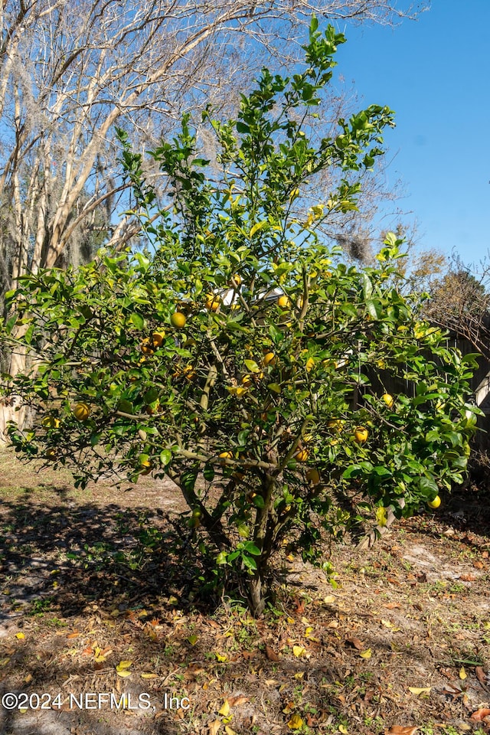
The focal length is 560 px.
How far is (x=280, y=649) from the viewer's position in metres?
2.73

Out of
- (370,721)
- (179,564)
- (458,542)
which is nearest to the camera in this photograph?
(370,721)

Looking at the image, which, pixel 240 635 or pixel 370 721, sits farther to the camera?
pixel 240 635

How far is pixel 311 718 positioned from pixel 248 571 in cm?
70

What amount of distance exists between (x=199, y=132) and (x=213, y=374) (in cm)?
666

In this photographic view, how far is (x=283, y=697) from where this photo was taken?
2404 mm

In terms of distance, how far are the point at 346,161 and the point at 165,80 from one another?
26.9ft

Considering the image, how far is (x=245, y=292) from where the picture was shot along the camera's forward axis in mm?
2686

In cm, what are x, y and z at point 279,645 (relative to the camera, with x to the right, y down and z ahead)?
(17, 138, 277)

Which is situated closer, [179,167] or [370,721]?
[370,721]

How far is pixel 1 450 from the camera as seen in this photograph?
28.0ft

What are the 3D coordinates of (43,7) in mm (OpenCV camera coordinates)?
(-3075, -5491, 8469)

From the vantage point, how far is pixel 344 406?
2486mm

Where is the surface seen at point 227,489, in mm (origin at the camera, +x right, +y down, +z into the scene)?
(-88, 597, 2717)

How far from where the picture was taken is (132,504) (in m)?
5.65

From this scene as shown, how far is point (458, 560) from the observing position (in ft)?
13.9

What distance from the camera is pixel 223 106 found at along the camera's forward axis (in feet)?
31.4

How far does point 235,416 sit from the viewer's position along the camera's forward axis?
2781mm

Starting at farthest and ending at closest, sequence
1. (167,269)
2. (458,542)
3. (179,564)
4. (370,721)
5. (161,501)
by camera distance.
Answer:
1. (161,501)
2. (458,542)
3. (179,564)
4. (167,269)
5. (370,721)

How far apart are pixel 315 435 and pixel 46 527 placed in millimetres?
3368

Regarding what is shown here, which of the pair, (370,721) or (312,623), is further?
(312,623)

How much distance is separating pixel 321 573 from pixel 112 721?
1.81 meters

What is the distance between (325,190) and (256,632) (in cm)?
864
